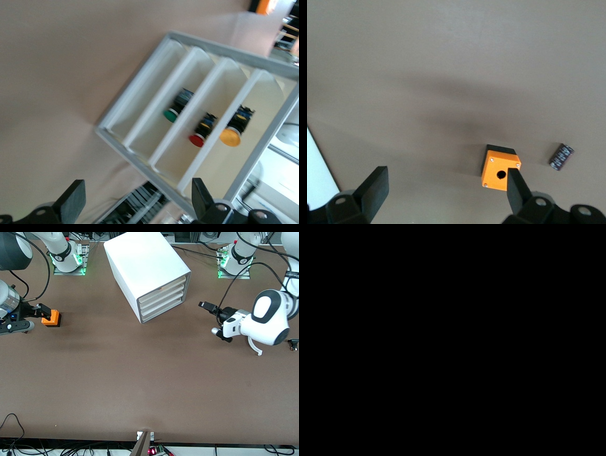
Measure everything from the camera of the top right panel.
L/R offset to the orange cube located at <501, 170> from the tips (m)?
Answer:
The arm's lateral step to align the jaws with the orange cube located at <501, 170> is 0.102 meters right.
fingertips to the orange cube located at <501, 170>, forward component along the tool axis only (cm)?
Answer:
To be level with the orange cube located at <501, 170>, the gripper must still advance 28.7 centimeters.
